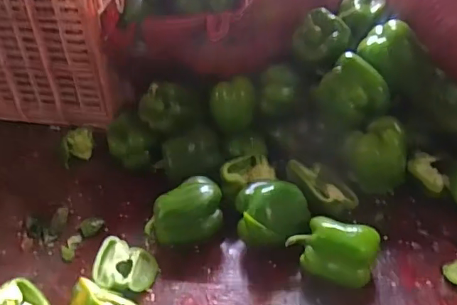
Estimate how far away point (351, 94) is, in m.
0.628
